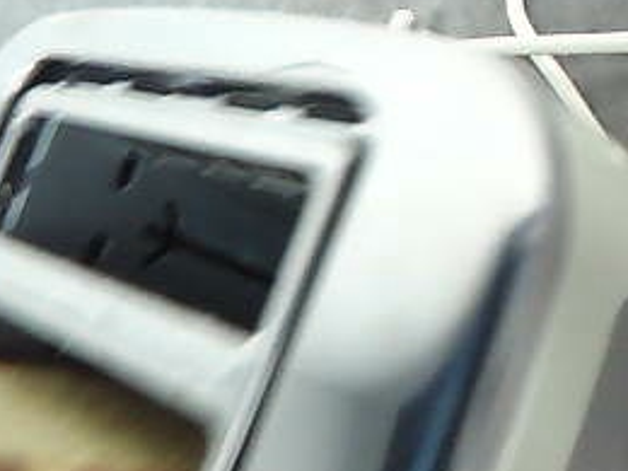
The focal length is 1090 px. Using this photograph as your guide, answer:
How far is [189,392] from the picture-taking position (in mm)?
212

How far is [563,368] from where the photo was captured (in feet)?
0.548

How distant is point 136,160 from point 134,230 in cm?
1.8

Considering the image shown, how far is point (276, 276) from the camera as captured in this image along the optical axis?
206mm

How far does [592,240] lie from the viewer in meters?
0.169

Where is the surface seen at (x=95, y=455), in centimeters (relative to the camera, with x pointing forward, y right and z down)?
(21.3, -4.1, 4.2)

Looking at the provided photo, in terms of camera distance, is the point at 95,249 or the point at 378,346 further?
the point at 95,249

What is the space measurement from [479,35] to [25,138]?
0.793 ft

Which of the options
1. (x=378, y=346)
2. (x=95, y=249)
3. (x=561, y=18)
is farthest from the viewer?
(x=561, y=18)

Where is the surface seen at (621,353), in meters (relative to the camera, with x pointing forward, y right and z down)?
(0.174, 0.050, 0.019)

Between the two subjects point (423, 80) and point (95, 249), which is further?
point (95, 249)

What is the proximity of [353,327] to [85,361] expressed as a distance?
8.8cm

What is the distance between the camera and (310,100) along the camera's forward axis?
0.706 ft

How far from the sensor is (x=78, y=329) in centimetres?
25.1

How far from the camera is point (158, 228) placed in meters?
0.247

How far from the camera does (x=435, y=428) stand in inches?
6.51

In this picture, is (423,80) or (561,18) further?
(561,18)

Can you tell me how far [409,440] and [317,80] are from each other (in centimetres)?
7.7

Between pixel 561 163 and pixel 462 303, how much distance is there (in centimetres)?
2.7

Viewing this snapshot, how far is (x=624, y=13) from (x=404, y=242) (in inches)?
10.82

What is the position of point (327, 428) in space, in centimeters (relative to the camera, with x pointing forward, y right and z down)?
(17.9, 0.2, 3.2)

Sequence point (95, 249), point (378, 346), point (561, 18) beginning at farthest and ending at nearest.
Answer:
point (561, 18) > point (95, 249) > point (378, 346)

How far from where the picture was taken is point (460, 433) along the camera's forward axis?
163mm
